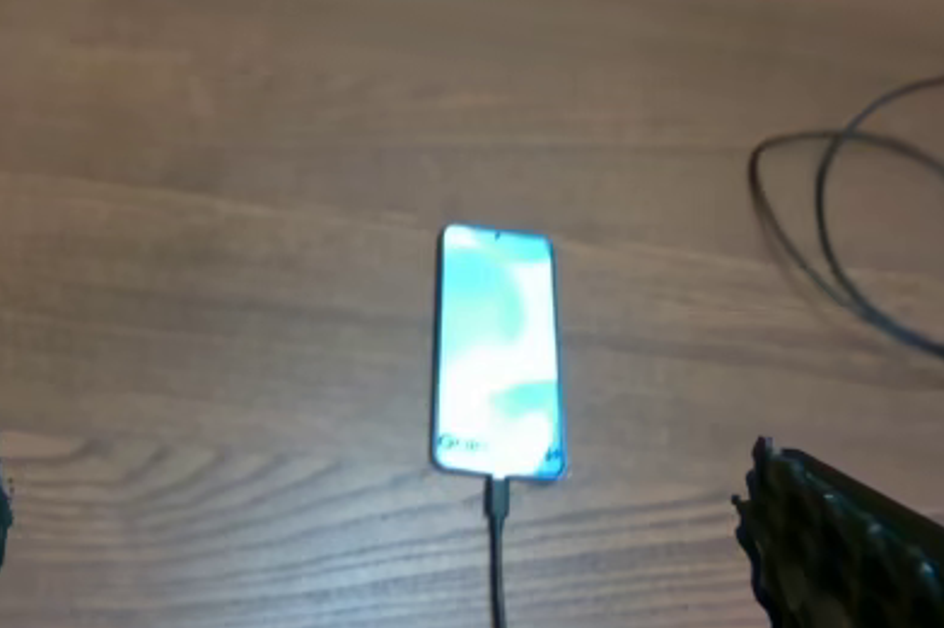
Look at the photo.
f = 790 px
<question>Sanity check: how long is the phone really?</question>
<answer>roughly 157 millimeters</answer>
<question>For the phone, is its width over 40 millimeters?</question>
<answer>yes</answer>
